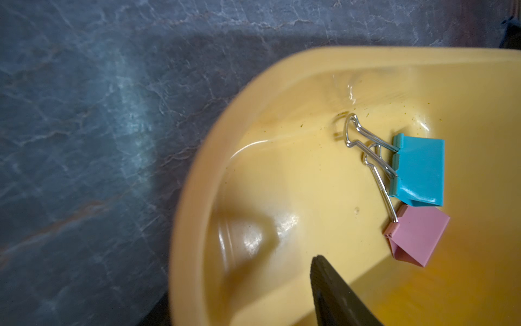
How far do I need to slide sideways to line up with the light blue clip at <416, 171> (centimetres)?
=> right 13.1 centimetres
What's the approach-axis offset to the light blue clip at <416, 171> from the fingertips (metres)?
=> 0.069 metres
